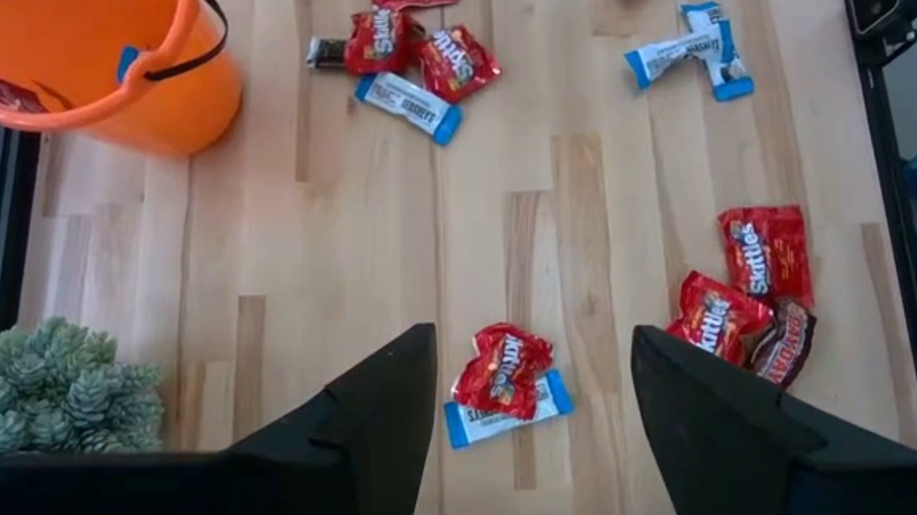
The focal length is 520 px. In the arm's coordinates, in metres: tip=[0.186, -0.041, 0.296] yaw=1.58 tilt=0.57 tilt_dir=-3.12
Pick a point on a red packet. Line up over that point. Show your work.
Red packet: at (499, 367)
Spot straight below the gripper: (507, 367)
Gap right in the picture ≈ -0.005 m
Gap up in the picture ≈ 0.000 m
Picture right, in the arm's axes = (cos(yaw), sin(yaw)) = (cos(1.58), sin(1.58)) = (-0.009, 1.000)
Picture up, in the arm's axes = (-sin(yaw), cos(yaw)) = (-1.000, -0.009)
Move = gap right · picture right + gap up · picture up = -0.005 · (-0.009, 1.000) + 0.000 · (-1.000, -0.009) = (0.000, -0.005) m
New position = tip + move = (0.186, -0.041) + (0.000, -0.005) = (0.186, -0.046) m
Length of the move = √(0.000² + (-0.005)²) = 0.005 m
Already lined up (within 0.02 m)? 0.005 < 0.02, so yes
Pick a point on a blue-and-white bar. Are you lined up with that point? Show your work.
Blue-and-white bar: at (506, 423)
Spot straight below the gripper: (507, 367)
Gap right in the picture ≈ 0.000 m
Gap up in the picture ≈ -0.041 m
Picture right, in the arm's axes = (cos(yaw), sin(yaw)) = (cos(1.58), sin(1.58)) = (-0.009, 1.000)
Picture up, in the arm's axes = (-sin(yaw), cos(yaw)) = (-1.000, -0.009)
Move = gap right · picture right + gap up · picture up = 0.000 · (-0.009, 1.000) + (-0.041) · (-1.000, -0.009) = (0.041, 0.000) m
New position = tip + move = (0.186, -0.041) + (0.041, 0.000) = (0.227, -0.041) m
Length of the move = √(0.041² + 0.000²) = 0.041 m
Lined up (within 0.02 m)? 0.041 ≥ 0.02, so no
